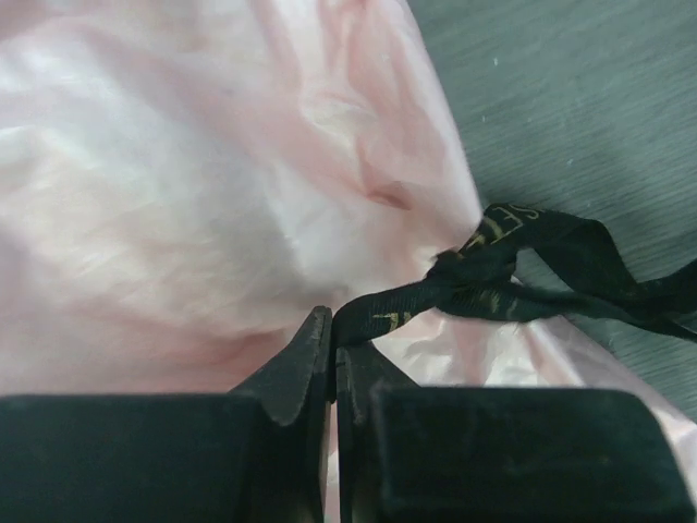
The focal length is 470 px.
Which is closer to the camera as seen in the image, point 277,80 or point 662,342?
point 277,80

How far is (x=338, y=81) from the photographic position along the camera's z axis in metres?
0.160

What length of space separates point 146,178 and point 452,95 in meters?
0.118

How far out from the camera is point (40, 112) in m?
0.148

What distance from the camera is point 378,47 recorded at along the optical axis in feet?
0.504

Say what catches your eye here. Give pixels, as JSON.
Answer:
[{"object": "black ribbon", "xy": [532, 278]}]

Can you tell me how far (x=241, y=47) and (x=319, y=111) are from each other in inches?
1.32

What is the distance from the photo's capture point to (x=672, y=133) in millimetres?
185

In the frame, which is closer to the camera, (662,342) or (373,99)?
(373,99)

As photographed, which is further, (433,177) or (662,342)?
(662,342)

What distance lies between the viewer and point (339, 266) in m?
0.155

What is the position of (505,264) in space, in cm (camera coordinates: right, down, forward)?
(4.6, 0.1, 13.7)

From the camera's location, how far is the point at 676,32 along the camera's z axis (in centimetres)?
17.8

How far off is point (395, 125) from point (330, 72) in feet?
0.096

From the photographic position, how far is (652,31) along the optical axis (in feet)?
0.584

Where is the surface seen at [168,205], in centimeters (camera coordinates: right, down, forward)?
(-5.8, -1.8, 14.9)

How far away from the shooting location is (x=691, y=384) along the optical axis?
0.678 feet

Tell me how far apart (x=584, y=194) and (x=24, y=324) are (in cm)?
21.8
